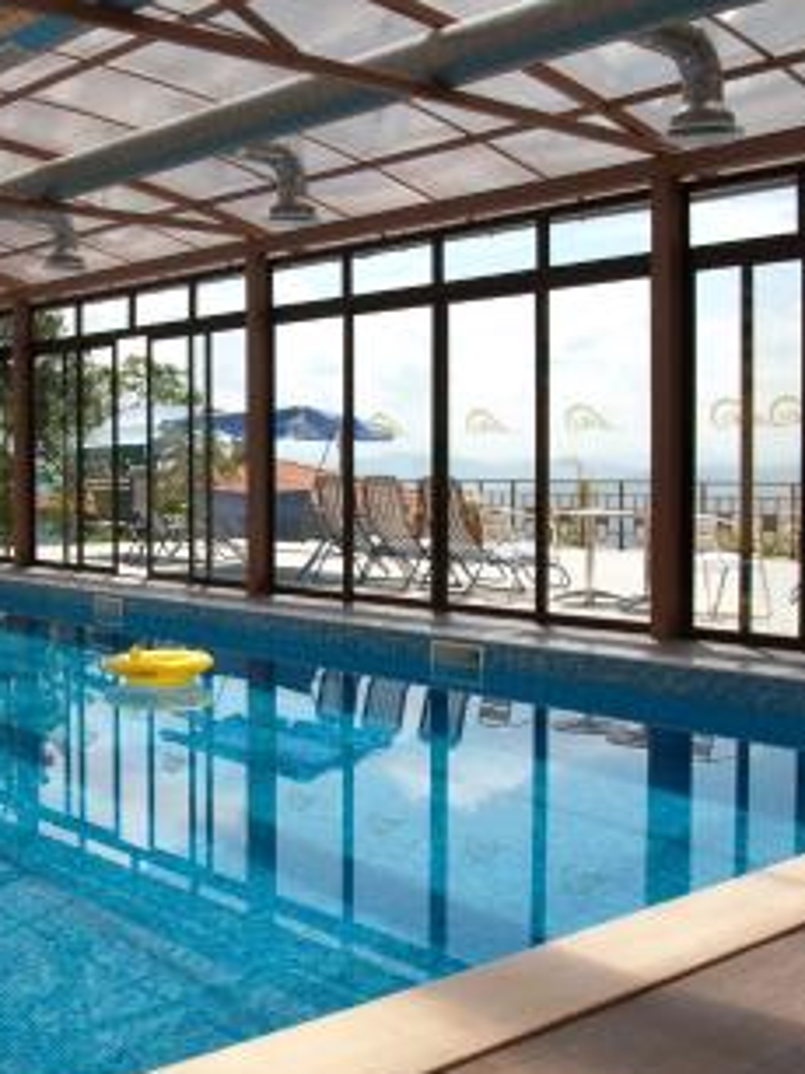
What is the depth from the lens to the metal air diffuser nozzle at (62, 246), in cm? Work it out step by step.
Opposite edges: (65, 214), (65, 272)
True size across the line of sight ≈ 38.1 cm
Size in pixels = 272 - 214 = 58 px
Focal length ≈ 1420 px
Distance from the camera = focal length · true size / size in pixels = 1420 · 38.1 / 58 = 932.8 cm
